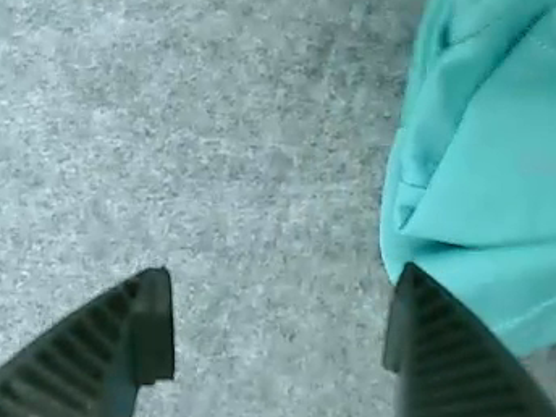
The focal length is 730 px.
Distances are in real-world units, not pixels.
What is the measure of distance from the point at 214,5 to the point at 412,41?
2.46 inches

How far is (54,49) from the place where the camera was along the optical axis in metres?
0.224

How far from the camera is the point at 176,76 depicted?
0.228 metres

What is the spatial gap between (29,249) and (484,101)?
0.152 m

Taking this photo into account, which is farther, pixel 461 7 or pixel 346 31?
pixel 346 31

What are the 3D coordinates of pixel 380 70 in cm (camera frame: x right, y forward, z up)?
(3.2, 23.0, 4.3)

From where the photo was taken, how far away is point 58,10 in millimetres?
221

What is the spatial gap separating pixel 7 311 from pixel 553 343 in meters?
0.181

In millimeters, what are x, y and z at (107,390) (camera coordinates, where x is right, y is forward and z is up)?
(-23, 100, -25)

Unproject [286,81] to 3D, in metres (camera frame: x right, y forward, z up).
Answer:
(0.003, 0.229, 0.040)

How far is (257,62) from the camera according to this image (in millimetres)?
227

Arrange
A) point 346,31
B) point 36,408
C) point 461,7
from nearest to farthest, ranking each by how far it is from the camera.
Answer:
point 36,408 → point 461,7 → point 346,31

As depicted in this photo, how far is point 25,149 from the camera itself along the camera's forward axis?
0.760ft

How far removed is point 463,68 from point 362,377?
109 mm

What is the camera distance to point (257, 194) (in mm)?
238

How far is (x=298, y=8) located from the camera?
22.4 centimetres

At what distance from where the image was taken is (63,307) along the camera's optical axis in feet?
0.807

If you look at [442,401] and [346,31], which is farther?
[346,31]

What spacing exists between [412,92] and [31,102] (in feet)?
0.394

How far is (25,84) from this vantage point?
226 mm

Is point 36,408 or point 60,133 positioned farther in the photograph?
point 60,133

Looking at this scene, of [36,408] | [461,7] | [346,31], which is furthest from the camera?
[346,31]

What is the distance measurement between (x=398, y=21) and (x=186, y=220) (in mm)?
92
